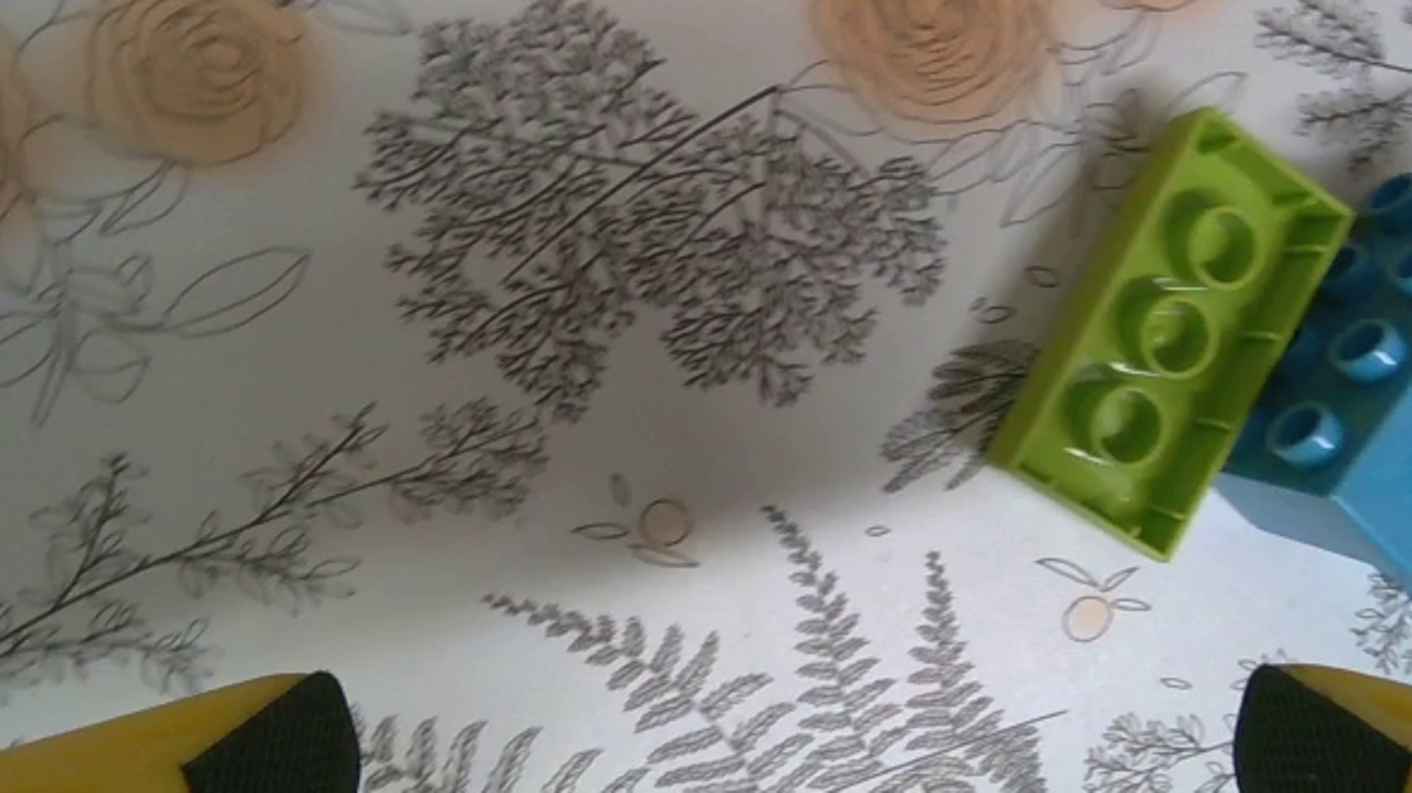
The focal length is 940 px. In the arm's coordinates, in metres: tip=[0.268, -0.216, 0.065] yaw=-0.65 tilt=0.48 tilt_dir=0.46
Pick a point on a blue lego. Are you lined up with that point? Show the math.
Blue lego: pixel (1382, 453)
Going straight down, the gripper lands at: (715, 588)
Offset right in the picture ≈ 0.091 m
Offset up in the picture ≈ 0.020 m
Picture right, in the arm's axes = (cos(yaw), sin(yaw)) = (cos(-0.65), sin(-0.65)) = (0.796, -0.605)
Picture up, in the arm's axes = (-sin(yaw), cos(yaw)) = (0.605, 0.796)
Move = offset right × picture right + offset up × picture up = 0.091 × (0.796, -0.605) + 0.020 × (0.605, 0.796) = (0.085, -0.039) m
Target = tip + move = (0.268, -0.216) + (0.085, -0.039) = (0.353, -0.255) m
Distance to move = √(0.085² + (-0.039)²) = 0.094 m
Lined up (within 0.02 m)? 0.094 ≥ 0.02, so no
